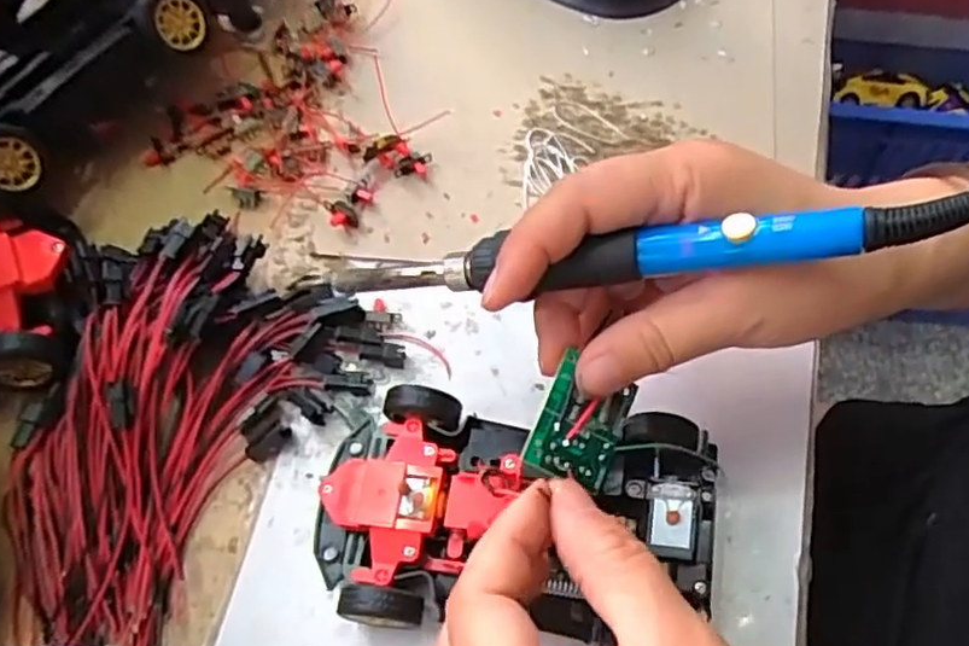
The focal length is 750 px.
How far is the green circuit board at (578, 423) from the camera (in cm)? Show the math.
Edges: (577, 353), (527, 478)
True span ≈ 4.4 cm
Apparent span = √((577 - 527)² + (478 - 353)²) = 135 px
Distance from the camera = focal length × true span / apparent span = 750 × 4.4 / 135 = 24.4 cm
